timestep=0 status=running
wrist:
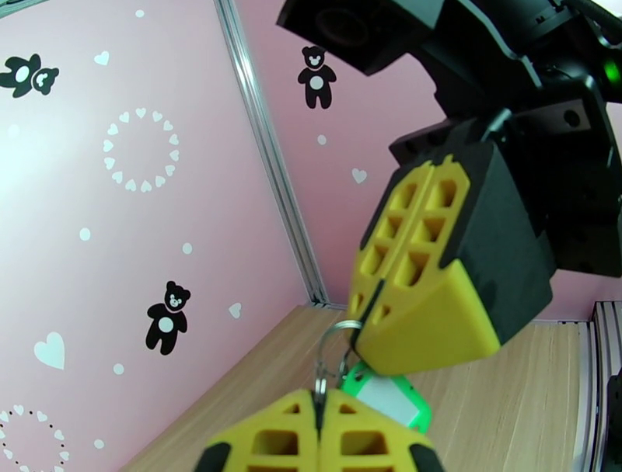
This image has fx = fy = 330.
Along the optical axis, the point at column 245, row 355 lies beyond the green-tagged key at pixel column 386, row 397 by 63.4 cm.
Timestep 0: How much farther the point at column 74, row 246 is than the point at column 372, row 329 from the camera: 35.8 cm.
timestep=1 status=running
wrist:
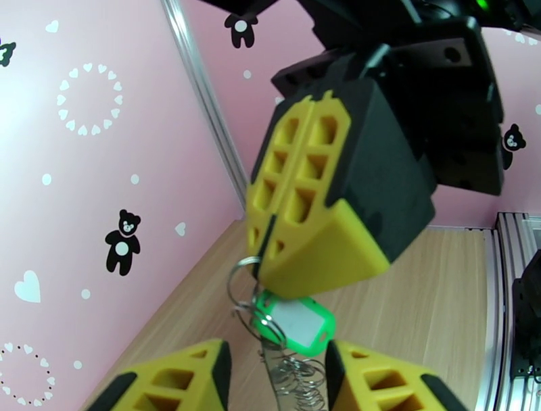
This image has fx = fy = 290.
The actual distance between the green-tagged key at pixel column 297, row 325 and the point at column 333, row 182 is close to 5.7 cm.
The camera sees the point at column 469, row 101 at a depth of 7.0 cm.
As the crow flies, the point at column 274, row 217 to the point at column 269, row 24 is 63.7 cm.
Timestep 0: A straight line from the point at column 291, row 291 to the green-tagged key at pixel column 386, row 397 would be 78.9 cm long.
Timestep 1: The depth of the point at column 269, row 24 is 55.1 cm.
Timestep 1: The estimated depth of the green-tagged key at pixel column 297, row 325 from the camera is 10.0 cm.
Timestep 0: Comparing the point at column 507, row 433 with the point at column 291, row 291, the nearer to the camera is the point at column 507, row 433.
